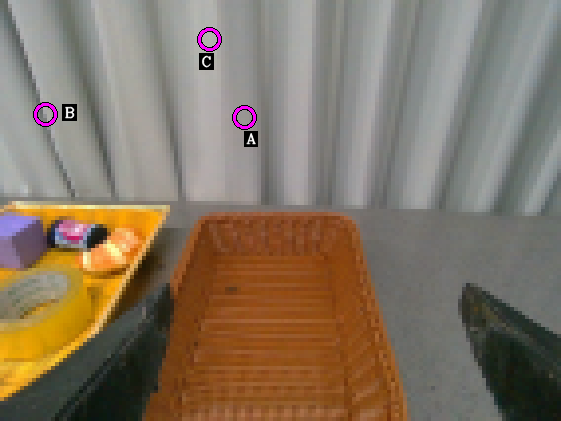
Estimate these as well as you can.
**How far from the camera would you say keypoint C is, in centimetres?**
56.7

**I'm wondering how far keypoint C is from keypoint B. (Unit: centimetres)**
33.5

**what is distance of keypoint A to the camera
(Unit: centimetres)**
63.8

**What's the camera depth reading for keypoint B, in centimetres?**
63.0

